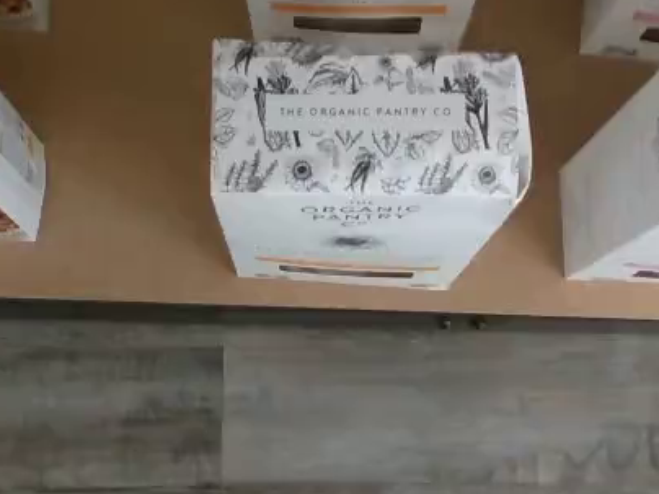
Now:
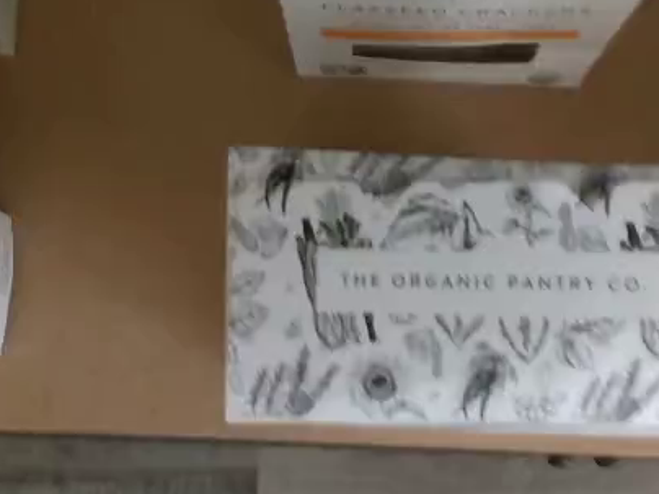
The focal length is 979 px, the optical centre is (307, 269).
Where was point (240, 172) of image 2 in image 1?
[220, 52]
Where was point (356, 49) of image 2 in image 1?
[296, 21]
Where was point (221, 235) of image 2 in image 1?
[198, 158]
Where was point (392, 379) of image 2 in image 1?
[309, 168]
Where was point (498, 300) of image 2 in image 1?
[371, 122]
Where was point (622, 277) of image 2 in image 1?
[441, 107]
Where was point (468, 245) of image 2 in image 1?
[354, 91]
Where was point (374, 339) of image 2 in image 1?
[299, 146]
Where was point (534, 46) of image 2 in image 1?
[418, 20]
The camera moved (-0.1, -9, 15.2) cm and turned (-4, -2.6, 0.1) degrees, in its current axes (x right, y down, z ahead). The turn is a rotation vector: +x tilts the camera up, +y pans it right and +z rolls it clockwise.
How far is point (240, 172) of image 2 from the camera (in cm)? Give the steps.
Same point in image 1: (220, 52)
Lens distortion: small
Without the rotation = (220, 52) rotated by (4, 2.6, -0.1) degrees = (263, -20)
Disparity in y = -20 - 172 = -192 px
Pixels from centre = -20 - 269 = -289 px
Depth = (focal length * move down - pixels from centre * move ahead) / disparity = (979 * (-9) - (-289) * 15.2) / (-192) = (-8811 - (-4392.8)) / (-192) = -4418.2 / (-192) = 23.0 cm
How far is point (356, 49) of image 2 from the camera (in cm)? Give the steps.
Same point in image 1: (296, 21)
Lens distortion: small
Without the rotation = (296, 21) rotated by (4, 2.6, -0.1) degrees = (340, -53)
Disparity in y = -53 - 49 = -102 px
Pixels from centre = -53 - 269 = -322 px
Depth = (focal length * move down - pixels from centre * move ahead) / disparity = (979 * (-9) - (-322) * 15.2) / (-102) = (-8811 - (-4894.4)) / (-102) = -3916.6 / (-102) = 38.4 cm
